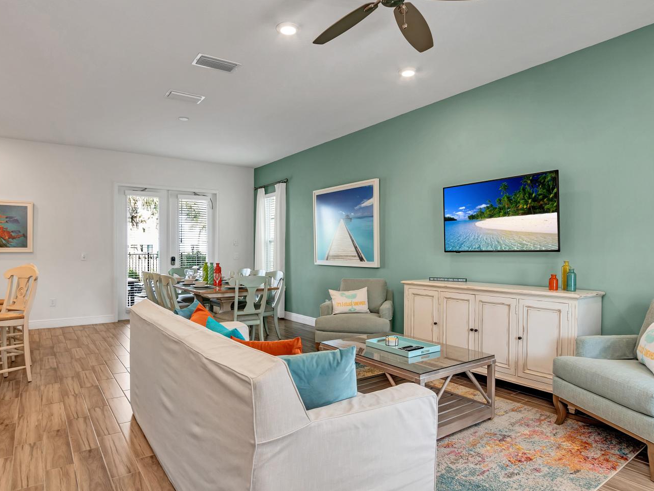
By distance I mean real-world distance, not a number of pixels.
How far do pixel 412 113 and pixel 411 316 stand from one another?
2370mm

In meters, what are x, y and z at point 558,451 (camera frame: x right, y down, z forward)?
(1.40, 1.25, 2.53)

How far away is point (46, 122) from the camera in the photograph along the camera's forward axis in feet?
17.4

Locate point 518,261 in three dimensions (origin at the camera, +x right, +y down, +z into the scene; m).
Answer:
(1.77, 0.15, 3.91)

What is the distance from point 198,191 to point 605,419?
22.3 feet

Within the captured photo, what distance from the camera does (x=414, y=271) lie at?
4.94 m

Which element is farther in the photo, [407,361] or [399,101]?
[399,101]

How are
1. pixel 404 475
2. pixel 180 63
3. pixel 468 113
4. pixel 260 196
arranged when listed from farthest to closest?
pixel 260 196
pixel 468 113
pixel 180 63
pixel 404 475

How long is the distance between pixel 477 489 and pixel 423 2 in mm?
2890

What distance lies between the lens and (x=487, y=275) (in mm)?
4171

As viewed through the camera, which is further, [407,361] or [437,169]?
[437,169]

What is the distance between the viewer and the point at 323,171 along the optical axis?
6402 millimetres

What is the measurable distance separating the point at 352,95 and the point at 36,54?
2.82 meters

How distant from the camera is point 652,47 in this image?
3102mm

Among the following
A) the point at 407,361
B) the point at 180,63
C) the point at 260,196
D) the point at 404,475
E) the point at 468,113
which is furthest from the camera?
the point at 260,196

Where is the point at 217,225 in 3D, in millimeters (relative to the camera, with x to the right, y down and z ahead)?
(-2032, -362, 7800)

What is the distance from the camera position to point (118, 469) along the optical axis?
7.60 feet

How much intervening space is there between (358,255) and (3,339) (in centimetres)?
399

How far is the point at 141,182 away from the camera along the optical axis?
7.07 m

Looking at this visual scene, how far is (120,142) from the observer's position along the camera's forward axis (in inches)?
249

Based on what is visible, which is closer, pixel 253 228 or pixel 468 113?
pixel 468 113

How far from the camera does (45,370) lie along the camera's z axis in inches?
164

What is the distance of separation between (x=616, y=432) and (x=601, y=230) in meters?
1.50
